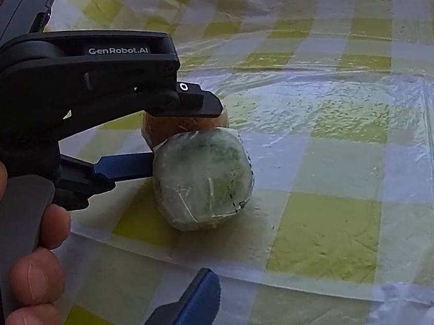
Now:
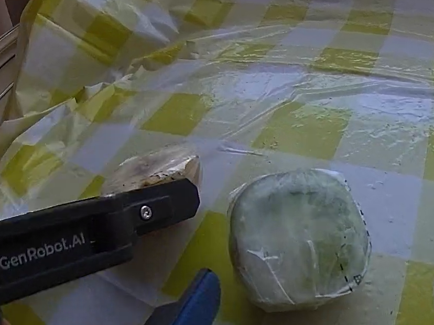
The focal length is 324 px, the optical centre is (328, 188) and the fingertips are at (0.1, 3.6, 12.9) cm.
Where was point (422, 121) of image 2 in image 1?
[318, 98]
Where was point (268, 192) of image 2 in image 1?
[182, 146]
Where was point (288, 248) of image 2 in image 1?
[194, 183]
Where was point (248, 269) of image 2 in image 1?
[166, 199]
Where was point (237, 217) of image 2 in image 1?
[160, 164]
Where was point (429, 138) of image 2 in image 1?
[321, 109]
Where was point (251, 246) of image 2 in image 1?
[168, 183]
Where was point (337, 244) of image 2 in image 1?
[228, 180]
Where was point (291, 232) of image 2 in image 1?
[197, 172]
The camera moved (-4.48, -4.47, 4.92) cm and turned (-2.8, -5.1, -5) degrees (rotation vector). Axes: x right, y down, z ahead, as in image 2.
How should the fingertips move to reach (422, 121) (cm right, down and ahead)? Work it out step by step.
Same point in image 1: (318, 98)
Lens distortion: too large to triangulate
Estimated depth ≈ 22.6 cm
Right of the camera ≈ 6.9 cm
Down from the camera ≈ -4.9 cm
Offset = (right, down, depth) - fingertips = (6.9, -4.9, 22.6) - (0.1, 3.6, 12.9) = (6.8, -8.5, 9.7) cm
Would the fingertips close on that exact spot? no
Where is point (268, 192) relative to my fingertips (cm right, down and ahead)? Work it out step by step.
Same point in image 1: (182, 146)
Lens distortion: too large to triangulate
Estimated depth ≈ 13.4 cm
Right of the camera = (x - centre x) × depth / focal length = (268 - 328) × 13.4 / 324 = -2.5 cm
Down from the camera = (y - centre y) × depth / focal length = (192 - 188) × 13.4 / 324 = 0.2 cm
Offset = (right, down, depth) - fingertips = (-2.5, 0.2, 13.4) - (0.1, 3.6, 12.9) = (-2.6, -3.4, 0.5) cm
Would the fingertips close on that exact spot? no
